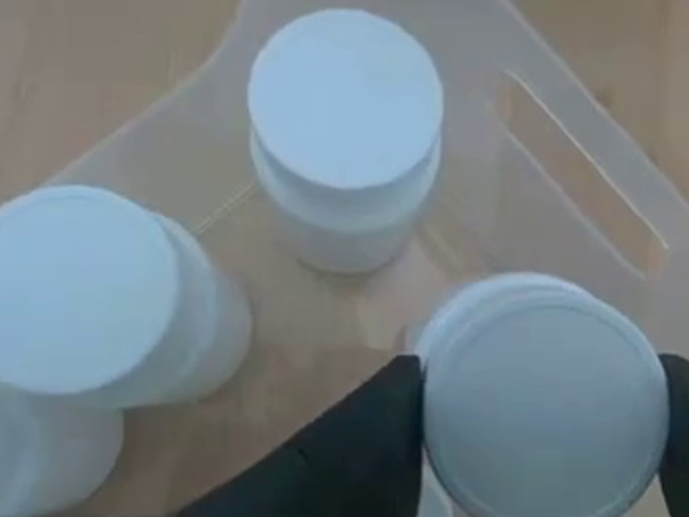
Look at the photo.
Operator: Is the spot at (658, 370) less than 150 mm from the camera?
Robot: Yes.
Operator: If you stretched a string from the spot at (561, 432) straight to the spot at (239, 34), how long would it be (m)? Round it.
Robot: 0.16 m.
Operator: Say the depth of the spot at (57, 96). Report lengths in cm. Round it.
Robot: 20 cm.
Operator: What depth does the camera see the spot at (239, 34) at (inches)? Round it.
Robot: 8 in.
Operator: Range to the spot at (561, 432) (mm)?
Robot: 90 mm.
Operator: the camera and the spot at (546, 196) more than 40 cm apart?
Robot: No.
